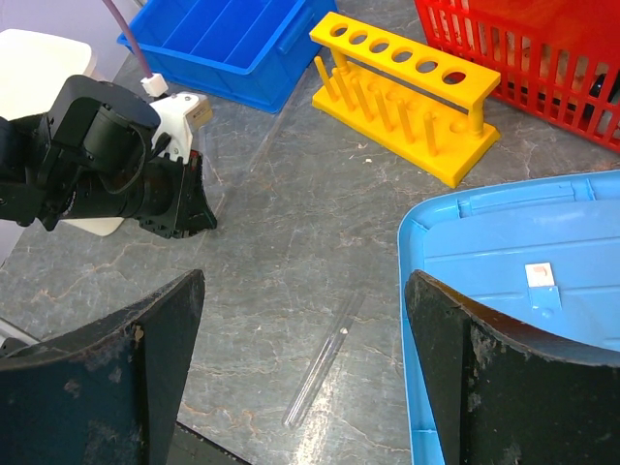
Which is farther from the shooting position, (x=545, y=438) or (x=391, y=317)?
(x=391, y=317)

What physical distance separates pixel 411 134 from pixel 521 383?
37.7 centimetres

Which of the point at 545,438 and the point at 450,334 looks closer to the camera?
the point at 545,438

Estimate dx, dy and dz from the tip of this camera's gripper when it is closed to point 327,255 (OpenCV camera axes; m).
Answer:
(0.024, 0.006, 0.278)

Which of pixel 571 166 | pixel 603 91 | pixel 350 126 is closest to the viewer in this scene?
pixel 603 91

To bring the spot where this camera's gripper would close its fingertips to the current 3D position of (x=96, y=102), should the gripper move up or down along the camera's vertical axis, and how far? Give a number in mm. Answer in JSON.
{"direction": "up", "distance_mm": 116}

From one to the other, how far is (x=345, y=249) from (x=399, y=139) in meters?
0.141

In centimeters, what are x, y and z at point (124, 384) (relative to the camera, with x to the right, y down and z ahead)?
(-4.2, 3.4, 8.5)

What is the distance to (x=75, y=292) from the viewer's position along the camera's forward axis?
0.562 meters

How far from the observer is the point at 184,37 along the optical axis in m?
0.649

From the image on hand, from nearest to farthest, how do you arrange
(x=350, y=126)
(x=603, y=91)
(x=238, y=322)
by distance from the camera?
(x=603, y=91) → (x=238, y=322) → (x=350, y=126)

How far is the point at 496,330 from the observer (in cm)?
8.7

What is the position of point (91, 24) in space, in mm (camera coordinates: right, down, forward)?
(-457, -440, 790)

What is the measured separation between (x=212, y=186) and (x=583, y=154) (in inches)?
17.35

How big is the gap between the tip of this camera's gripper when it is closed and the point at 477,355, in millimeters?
75

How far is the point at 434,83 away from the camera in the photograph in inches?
13.92

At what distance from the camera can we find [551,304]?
317 millimetres

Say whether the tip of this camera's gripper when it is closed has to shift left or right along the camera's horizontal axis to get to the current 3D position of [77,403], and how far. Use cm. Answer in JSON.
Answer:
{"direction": "left", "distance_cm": 4.0}

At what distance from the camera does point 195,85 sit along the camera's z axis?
63.5cm

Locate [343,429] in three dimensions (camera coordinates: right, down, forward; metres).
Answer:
(0.032, 0.182, 0.350)

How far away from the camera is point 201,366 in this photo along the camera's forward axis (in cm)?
43.3

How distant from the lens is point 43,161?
290 millimetres

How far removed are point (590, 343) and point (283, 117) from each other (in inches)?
17.18

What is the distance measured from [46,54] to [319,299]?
555 mm

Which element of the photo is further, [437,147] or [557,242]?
[437,147]

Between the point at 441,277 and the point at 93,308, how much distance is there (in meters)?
0.470

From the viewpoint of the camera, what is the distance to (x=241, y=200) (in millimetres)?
509
